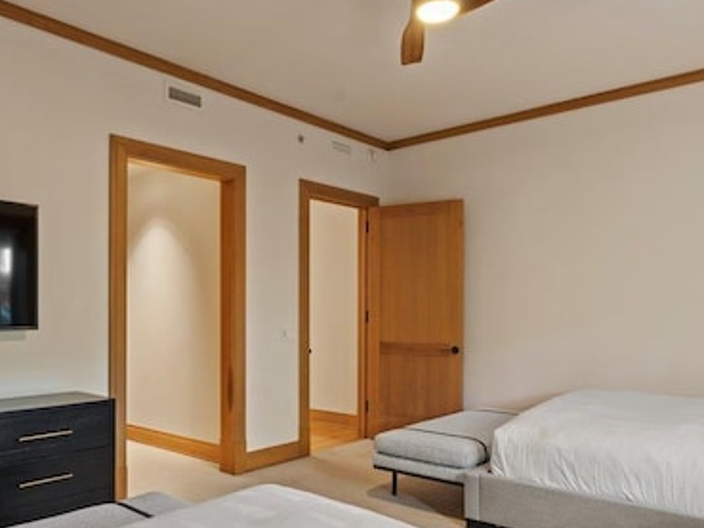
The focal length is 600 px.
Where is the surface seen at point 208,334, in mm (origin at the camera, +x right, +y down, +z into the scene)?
(-1276, 627, 5145)

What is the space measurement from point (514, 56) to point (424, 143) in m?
1.95

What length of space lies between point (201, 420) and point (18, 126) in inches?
113

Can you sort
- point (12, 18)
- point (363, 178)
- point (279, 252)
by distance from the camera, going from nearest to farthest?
point (12, 18), point (279, 252), point (363, 178)

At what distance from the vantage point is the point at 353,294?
693 cm

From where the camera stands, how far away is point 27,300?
327 centimetres

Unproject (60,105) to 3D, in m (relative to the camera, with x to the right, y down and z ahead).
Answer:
(-1.81, -0.98, 3.59)

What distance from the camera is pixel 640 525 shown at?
307 centimetres

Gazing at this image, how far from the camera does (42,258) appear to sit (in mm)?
3439

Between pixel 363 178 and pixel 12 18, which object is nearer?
pixel 12 18

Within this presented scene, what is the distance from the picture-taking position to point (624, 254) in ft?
16.6

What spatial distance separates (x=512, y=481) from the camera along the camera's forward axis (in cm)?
345

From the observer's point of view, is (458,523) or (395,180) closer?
(458,523)

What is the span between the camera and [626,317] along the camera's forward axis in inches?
197

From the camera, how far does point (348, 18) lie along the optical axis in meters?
3.66

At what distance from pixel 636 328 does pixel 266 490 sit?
393cm

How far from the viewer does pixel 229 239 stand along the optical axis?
15.6 feet

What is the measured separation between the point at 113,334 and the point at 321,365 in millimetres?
3586

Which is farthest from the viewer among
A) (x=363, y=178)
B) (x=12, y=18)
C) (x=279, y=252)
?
(x=363, y=178)

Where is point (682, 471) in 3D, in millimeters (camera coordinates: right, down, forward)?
(1574, 1010, 3004)

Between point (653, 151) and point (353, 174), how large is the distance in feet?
8.31

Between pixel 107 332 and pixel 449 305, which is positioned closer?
pixel 107 332

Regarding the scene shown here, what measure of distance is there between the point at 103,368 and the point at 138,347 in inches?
84.8
